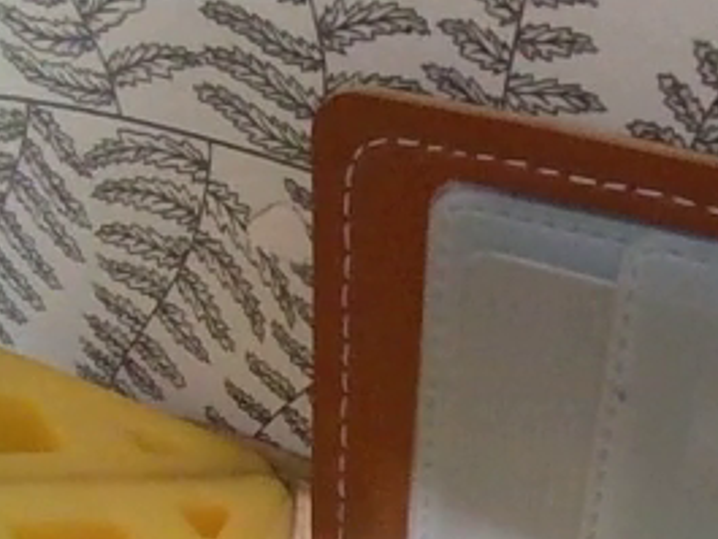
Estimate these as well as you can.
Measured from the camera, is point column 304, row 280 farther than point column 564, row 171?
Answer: yes
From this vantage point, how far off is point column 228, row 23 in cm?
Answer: 10.3 cm
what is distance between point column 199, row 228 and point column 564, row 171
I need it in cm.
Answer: 4.3 cm
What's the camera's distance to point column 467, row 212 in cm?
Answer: 9.1 cm
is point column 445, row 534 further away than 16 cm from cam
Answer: no
